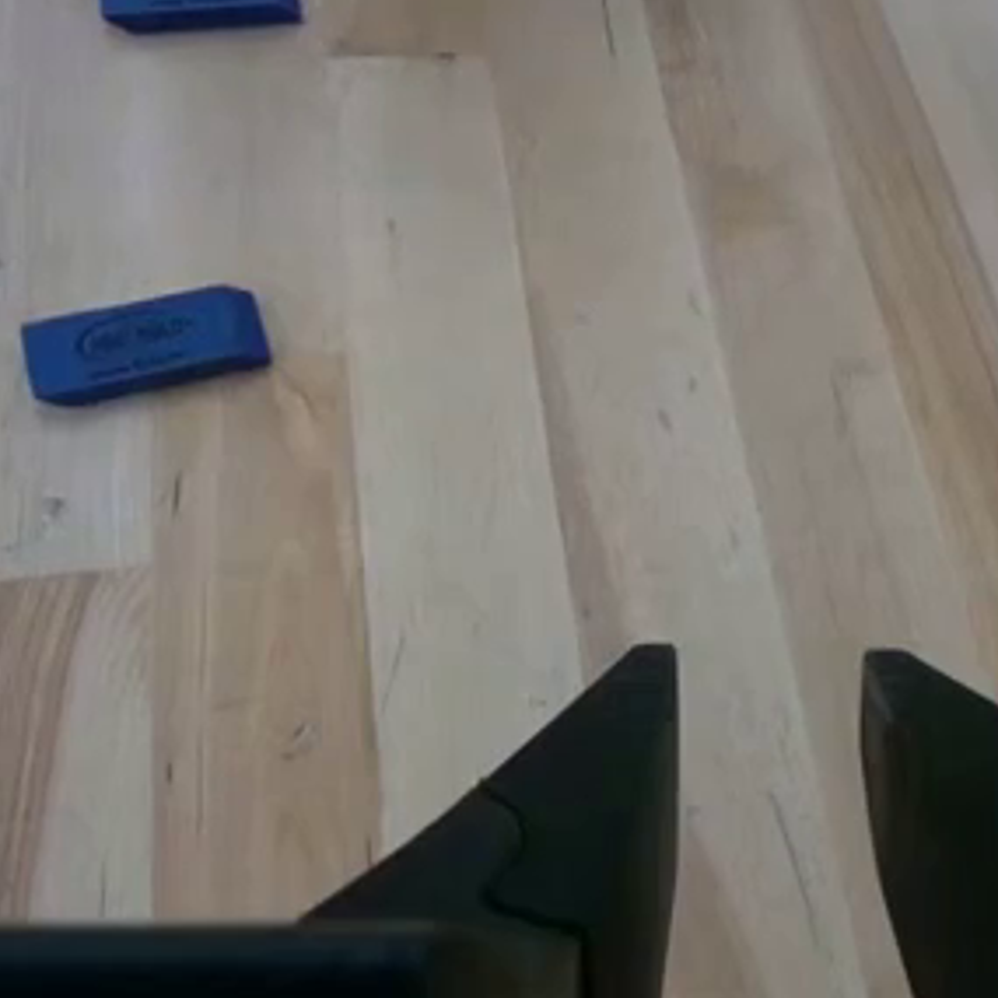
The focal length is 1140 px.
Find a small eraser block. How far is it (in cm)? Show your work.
Position in the image: (148, 344)
Opposite edges: (30, 368), (260, 322)
Apparent span = √((260 − 30)² + (368 − 322)²) = 235 px
Physical span ≈ 4.8 cm
Depth = focal length × physical span ÷ apparent span = 1140 × 4.8 ÷ 235 = 23.3 cm
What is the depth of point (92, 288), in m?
0.259
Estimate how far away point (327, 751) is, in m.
0.225
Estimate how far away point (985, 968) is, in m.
0.075
